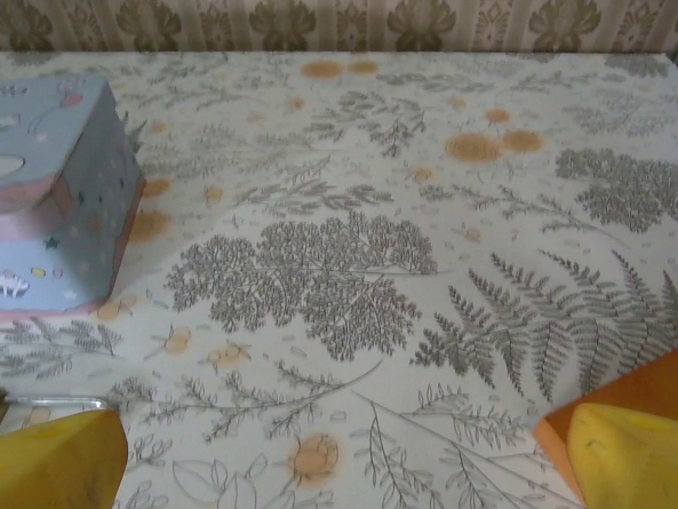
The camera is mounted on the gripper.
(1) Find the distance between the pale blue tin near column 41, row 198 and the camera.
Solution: 19.4 cm
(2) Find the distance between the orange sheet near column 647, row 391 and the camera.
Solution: 18.5 cm
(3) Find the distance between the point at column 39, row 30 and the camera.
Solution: 48.0 cm
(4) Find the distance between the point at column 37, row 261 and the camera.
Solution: 21.0 cm
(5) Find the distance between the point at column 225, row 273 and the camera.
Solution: 26.0 cm
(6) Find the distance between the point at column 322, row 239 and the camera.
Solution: 27.7 cm
